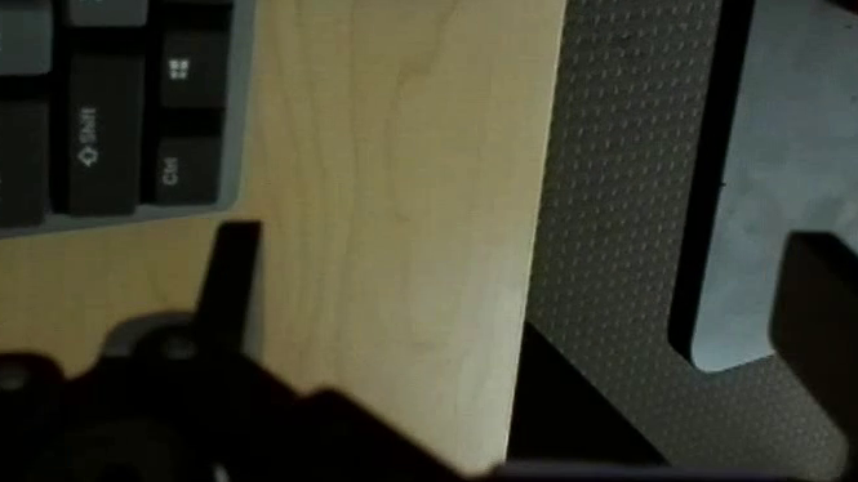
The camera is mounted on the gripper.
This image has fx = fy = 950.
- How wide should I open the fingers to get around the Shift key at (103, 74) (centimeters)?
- ~1.5 cm.
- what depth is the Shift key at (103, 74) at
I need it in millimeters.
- ~193 mm.
